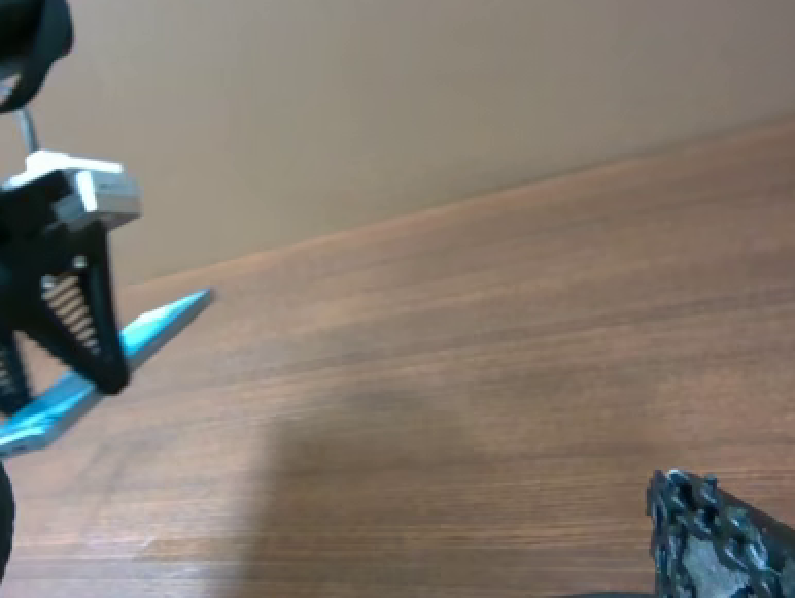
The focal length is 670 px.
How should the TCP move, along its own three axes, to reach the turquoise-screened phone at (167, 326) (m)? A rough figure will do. Left by 0.10 m, down by 0.12 m and forward by 0.25 m.
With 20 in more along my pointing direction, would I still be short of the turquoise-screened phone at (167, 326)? No.
